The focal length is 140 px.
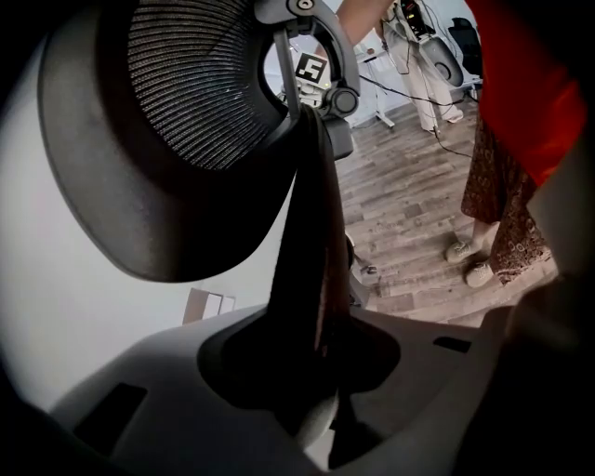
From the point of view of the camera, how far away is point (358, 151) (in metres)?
1.496

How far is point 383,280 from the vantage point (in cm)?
82.5

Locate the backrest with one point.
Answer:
(200,84)

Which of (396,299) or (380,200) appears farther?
(380,200)

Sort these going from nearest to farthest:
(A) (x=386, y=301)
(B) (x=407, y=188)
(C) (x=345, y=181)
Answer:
(A) (x=386, y=301) → (B) (x=407, y=188) → (C) (x=345, y=181)

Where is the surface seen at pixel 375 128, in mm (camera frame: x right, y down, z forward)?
(1059, -1479, 1482)

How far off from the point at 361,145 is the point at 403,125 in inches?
23.73

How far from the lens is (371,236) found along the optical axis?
100.3cm

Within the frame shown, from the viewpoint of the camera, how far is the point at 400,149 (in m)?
1.118

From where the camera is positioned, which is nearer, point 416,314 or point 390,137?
point 416,314

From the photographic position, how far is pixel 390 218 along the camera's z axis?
954mm

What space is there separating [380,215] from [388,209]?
7.6 cm

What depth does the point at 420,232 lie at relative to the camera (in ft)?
2.527

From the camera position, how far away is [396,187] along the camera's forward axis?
101.1 cm

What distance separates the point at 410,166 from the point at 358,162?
584 mm

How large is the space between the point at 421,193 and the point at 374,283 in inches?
30.70

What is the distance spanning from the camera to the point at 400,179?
1.010 metres

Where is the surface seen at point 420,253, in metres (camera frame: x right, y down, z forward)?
(0.791, 0.103, 0.727)
